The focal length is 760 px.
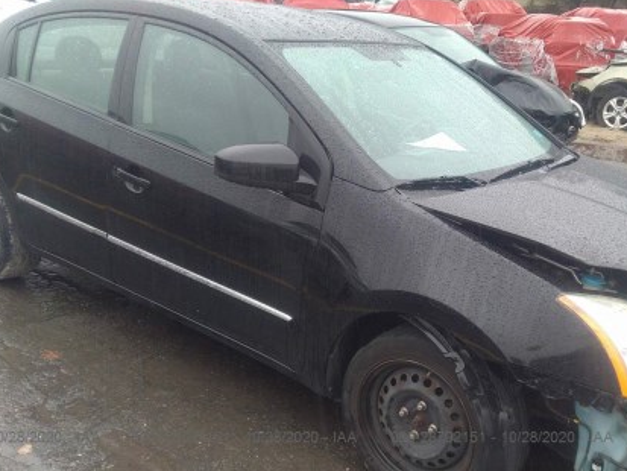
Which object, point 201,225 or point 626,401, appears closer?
point 626,401

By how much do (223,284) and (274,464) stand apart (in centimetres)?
76

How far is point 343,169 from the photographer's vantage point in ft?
9.36

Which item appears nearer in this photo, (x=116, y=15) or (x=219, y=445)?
(x=219, y=445)

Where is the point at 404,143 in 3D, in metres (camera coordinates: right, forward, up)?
(0.38, 3.14, 0.38)

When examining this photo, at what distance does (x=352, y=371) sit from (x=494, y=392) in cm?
57

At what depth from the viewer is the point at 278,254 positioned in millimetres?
2992

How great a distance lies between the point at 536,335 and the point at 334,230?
2.78 feet

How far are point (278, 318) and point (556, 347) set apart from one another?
1.16 m

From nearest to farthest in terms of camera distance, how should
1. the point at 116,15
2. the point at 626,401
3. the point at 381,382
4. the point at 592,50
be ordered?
the point at 626,401, the point at 381,382, the point at 116,15, the point at 592,50

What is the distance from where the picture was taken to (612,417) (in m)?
2.38

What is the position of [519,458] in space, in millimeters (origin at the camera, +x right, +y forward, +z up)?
(707, 2548, -763)

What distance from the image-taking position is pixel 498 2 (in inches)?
924

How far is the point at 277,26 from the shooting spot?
11.5 feet

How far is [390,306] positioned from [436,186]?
53cm

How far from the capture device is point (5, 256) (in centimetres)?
445

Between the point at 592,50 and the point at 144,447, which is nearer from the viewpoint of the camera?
the point at 144,447

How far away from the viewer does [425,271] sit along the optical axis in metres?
2.58

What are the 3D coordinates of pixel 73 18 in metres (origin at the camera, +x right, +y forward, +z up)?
(-1.21, 4.01, 1.09)

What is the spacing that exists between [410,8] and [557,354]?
1801 centimetres

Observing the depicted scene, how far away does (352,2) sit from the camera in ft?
87.3

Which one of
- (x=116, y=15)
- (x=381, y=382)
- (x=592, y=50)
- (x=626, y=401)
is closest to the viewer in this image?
(x=626, y=401)

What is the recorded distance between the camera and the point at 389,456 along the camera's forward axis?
2884mm
